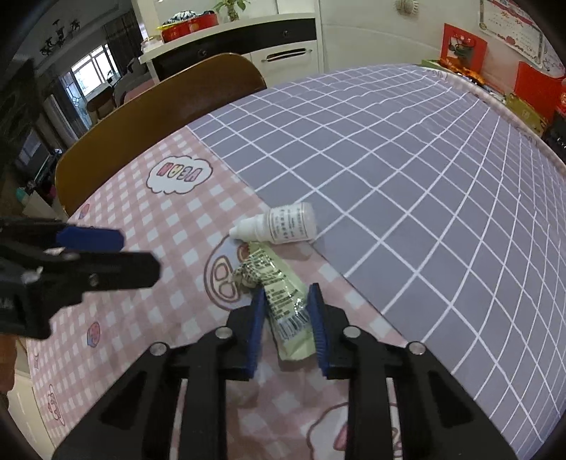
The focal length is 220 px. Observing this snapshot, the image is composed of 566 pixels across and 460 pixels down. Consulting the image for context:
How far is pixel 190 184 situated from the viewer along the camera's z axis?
0.625 feet

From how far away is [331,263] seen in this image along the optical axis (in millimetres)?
133

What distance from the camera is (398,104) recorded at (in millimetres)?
243

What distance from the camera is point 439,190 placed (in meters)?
0.15

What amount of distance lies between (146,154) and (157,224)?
0.475 feet

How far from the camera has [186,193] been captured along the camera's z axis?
0.604ft

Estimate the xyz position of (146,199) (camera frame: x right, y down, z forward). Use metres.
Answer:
(-0.142, -0.038, 0.190)

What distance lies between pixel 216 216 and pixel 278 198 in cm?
5.0

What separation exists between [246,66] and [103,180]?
0.33m

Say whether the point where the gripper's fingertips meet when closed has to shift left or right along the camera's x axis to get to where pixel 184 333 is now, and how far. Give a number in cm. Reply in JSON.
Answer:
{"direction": "left", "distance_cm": 6.5}

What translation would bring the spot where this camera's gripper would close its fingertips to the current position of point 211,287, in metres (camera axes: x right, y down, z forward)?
(-0.049, -0.003, 0.004)

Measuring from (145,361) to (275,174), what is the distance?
0.16 m

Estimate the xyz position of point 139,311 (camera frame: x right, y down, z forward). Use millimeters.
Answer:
(-107, 56, 128)

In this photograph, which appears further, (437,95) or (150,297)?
(437,95)

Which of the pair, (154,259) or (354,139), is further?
(354,139)

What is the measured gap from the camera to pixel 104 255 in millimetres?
63

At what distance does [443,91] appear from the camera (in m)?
0.29

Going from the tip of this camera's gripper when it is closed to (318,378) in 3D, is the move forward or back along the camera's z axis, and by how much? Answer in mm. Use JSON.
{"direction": "back", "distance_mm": 31}

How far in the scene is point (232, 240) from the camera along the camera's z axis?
151mm

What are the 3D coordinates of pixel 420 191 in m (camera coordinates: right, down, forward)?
(0.115, -0.038, 0.155)

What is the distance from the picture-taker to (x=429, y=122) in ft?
0.70

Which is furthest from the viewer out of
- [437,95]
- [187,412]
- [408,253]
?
[437,95]

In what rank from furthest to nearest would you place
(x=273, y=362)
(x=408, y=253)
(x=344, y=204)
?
(x=344, y=204) > (x=408, y=253) > (x=273, y=362)

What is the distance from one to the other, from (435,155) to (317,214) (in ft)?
0.51

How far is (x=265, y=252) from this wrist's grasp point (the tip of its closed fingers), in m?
0.03

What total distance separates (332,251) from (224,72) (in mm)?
384
